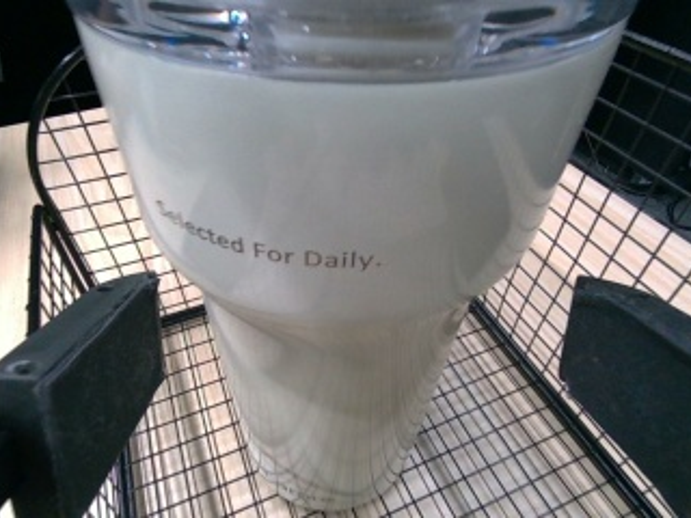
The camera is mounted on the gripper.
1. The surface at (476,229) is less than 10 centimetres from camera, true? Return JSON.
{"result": true}
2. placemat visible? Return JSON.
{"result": false}
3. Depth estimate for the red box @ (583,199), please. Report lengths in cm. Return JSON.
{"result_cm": null}
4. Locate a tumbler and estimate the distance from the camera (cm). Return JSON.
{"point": [333, 249], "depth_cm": 7.3}
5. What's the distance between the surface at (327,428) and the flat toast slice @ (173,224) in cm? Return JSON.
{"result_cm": null}
